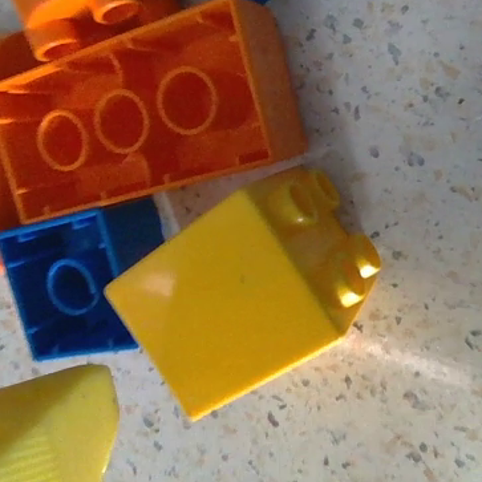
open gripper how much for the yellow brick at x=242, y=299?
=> 3.1cm.
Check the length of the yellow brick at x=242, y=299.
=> 4.7cm.
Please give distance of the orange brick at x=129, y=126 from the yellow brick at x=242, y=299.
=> 4.5cm.
